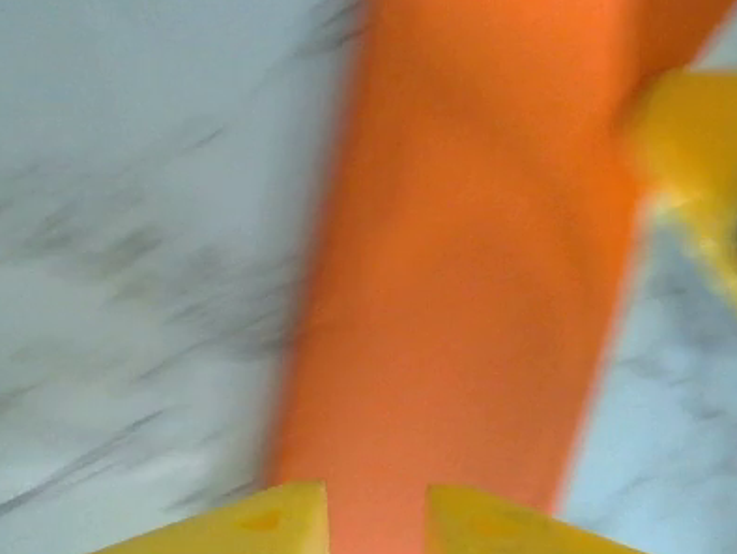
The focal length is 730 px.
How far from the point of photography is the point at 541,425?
17.6cm

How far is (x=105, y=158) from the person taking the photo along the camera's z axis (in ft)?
0.308

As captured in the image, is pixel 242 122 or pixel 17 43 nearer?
pixel 17 43

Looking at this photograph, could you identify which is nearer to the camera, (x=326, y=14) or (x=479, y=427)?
(x=326, y=14)

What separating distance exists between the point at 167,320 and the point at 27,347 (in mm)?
19

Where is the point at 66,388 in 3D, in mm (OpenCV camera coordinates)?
(-41, 15, 99)

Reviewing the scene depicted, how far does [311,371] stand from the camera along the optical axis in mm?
126

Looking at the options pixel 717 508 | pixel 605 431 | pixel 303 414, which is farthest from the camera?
pixel 717 508

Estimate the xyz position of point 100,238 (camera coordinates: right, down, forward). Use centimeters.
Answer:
(-3.5, -0.5, 9.6)

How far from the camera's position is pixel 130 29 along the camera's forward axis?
0.299 ft

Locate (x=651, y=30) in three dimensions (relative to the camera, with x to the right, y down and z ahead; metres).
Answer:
(0.060, -0.052, 0.155)

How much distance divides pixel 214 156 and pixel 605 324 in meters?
0.116

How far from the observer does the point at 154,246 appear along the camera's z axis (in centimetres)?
10.1

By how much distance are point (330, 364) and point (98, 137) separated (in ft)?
0.183

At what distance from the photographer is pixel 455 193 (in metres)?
0.136

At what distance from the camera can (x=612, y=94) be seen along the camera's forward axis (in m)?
0.156

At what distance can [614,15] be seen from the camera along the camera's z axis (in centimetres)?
14.7

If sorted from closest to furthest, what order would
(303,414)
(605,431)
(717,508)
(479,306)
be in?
1. (303,414)
2. (479,306)
3. (605,431)
4. (717,508)

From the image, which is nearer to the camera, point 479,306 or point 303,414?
point 303,414

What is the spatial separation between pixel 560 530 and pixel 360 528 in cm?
7.8

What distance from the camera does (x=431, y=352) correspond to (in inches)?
5.69

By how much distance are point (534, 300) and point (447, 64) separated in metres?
0.058

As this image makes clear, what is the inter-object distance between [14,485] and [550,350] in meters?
0.116
